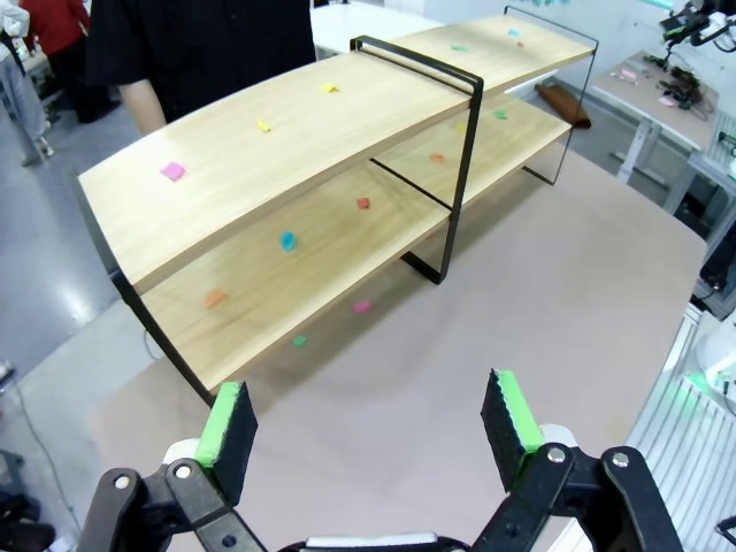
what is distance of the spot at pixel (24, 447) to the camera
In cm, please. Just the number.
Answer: 116.8
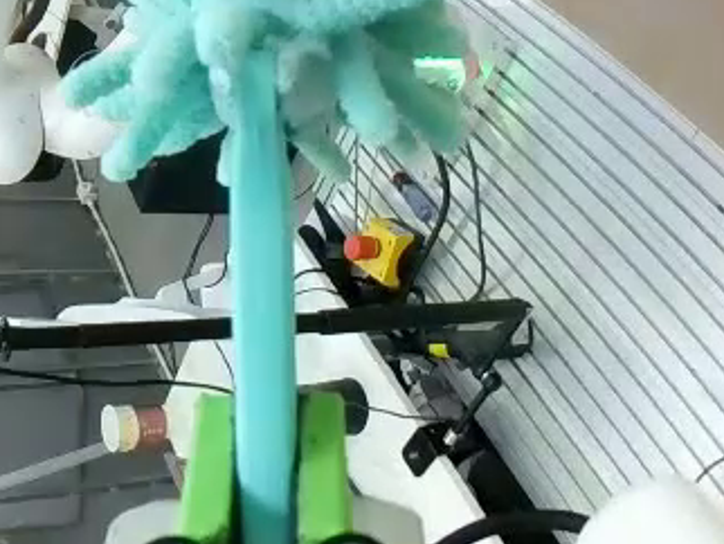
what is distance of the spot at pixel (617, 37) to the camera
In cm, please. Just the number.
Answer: 74.9
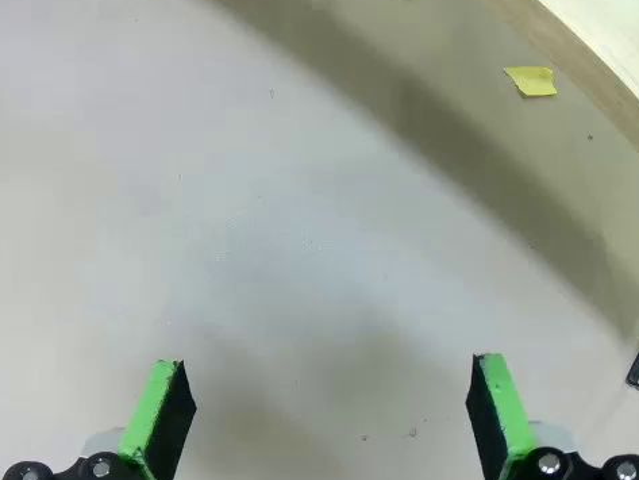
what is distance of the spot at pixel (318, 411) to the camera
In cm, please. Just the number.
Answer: 23.6
